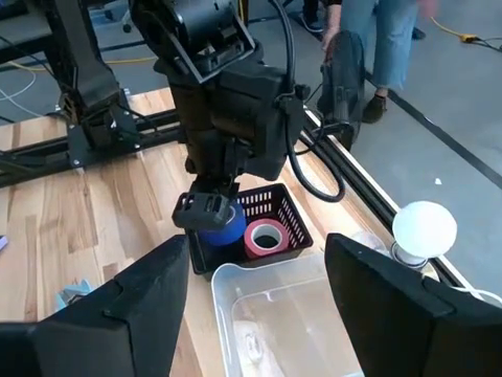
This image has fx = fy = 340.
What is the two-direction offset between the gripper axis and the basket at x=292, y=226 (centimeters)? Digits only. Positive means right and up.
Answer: [7.3, -16.1]
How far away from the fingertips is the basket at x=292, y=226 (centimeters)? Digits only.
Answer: 37.3
